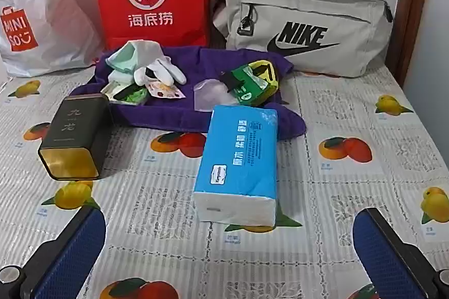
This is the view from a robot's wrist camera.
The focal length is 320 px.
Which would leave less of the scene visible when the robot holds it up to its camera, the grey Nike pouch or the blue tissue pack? The grey Nike pouch
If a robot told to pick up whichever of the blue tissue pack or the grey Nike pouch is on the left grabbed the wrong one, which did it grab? The grey Nike pouch
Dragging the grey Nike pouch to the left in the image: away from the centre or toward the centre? Toward the centre
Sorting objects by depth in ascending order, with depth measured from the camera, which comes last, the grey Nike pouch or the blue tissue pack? The grey Nike pouch
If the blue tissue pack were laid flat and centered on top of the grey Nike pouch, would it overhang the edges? No
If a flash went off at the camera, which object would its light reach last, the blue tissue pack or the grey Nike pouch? The grey Nike pouch
